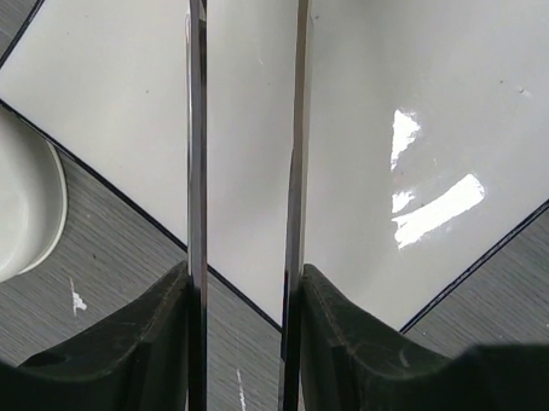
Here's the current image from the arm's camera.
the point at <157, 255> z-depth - 24.2 cm
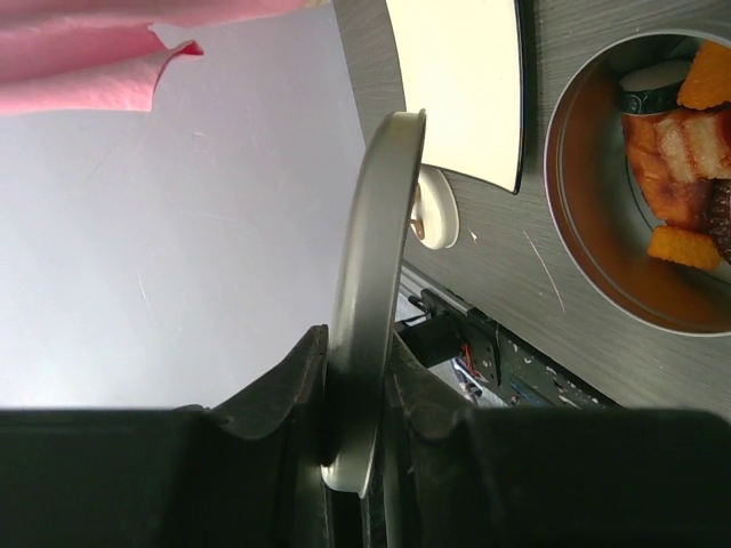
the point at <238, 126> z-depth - 73.8 cm
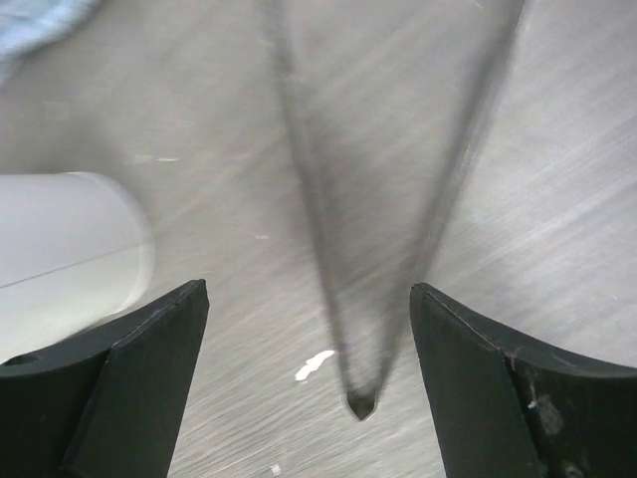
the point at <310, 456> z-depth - 27.5 cm
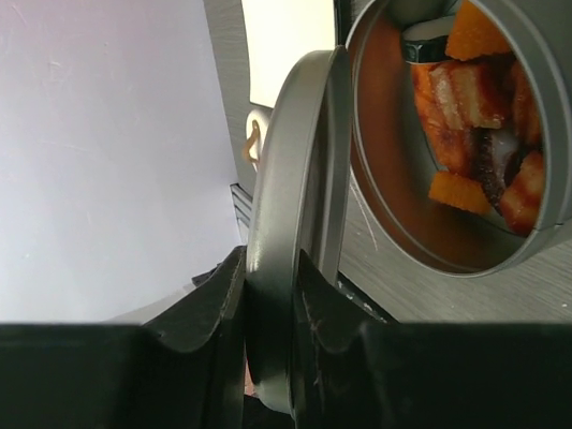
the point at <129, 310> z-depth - 87.9 cm
